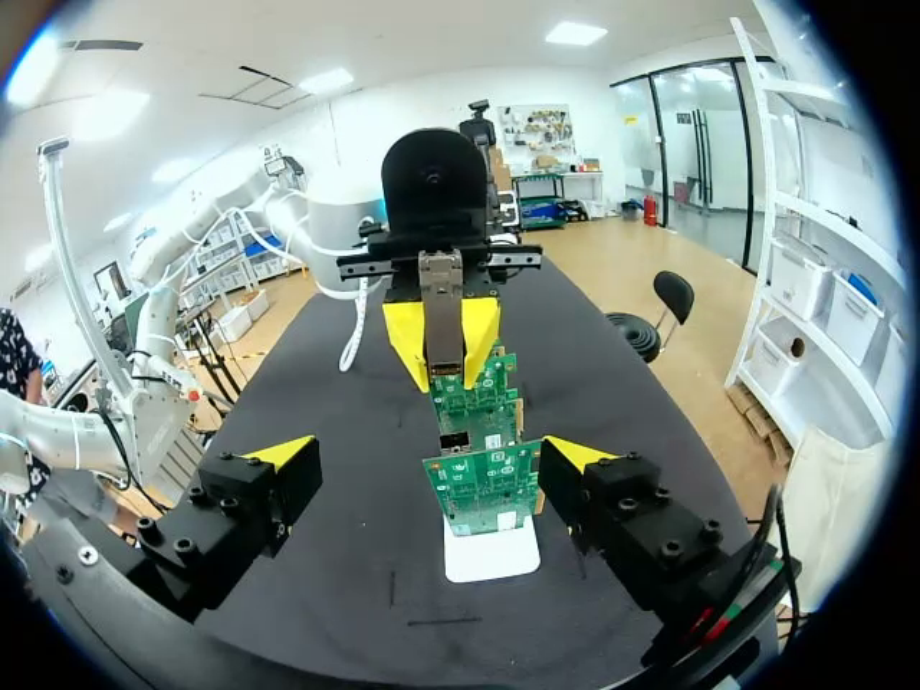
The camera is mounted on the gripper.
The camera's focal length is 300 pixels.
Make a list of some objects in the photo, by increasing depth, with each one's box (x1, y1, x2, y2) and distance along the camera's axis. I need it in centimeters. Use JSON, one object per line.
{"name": "black chair", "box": [605, 270, 694, 364], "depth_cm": 85.1}
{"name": "white storage bin", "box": [220, 306, 252, 342], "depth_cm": 271.1}
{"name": "cardboard box", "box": [493, 165, 513, 191], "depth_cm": 307.0}
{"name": "white storage bin", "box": [246, 290, 269, 322], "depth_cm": 308.4}
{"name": "red fire extinguisher", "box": [644, 196, 657, 226], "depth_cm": 313.8}
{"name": "tool pegboard", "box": [497, 105, 575, 161], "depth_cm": 334.6}

